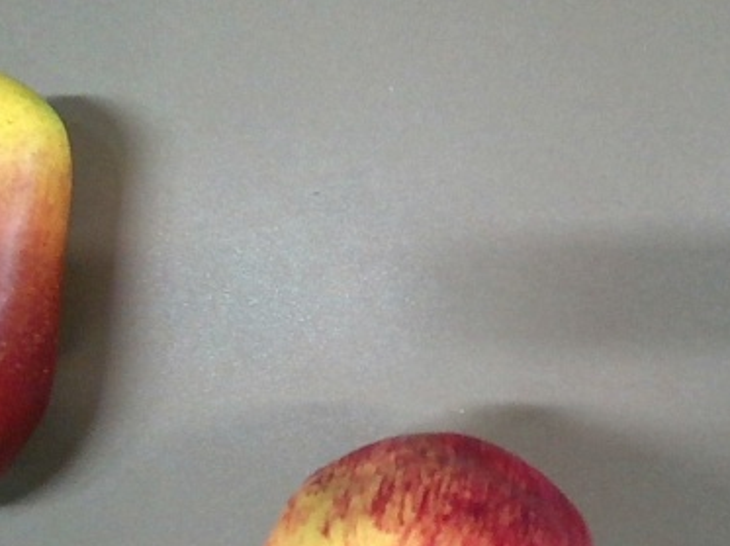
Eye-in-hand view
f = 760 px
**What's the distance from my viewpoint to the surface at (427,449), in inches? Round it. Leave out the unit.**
6

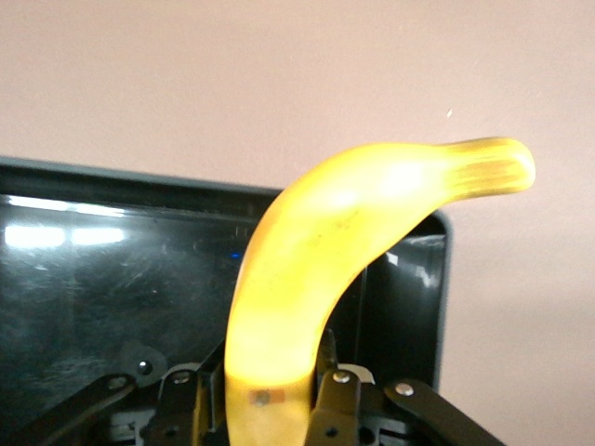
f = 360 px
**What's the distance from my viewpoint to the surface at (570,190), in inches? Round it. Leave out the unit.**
12

